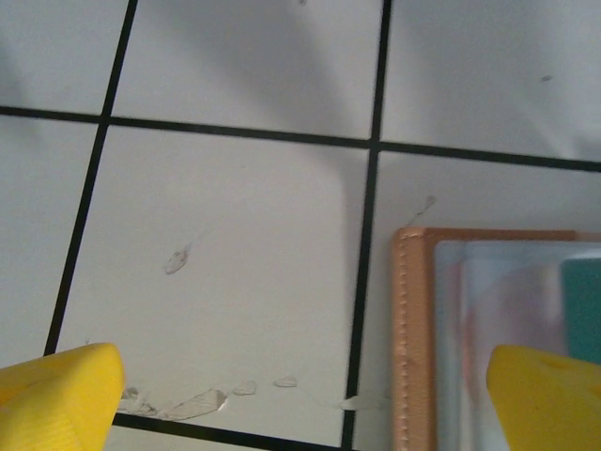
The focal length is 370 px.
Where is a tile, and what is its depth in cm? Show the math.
Position in the image: (288, 65)
Edges: (127, 47), (374, 70)
Size in the image = √((374 - 127)² + (70 - 47)²) = 248 px
Physical size ≈ 9.5 cm
Depth = focal length · physical size / size in the image = 370 · 9.5 / 248 = 14.2 cm
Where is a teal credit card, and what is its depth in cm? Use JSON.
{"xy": [580, 274], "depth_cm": 11.6}
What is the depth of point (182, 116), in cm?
13.6
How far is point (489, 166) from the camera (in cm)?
12.6
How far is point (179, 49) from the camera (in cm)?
14.1
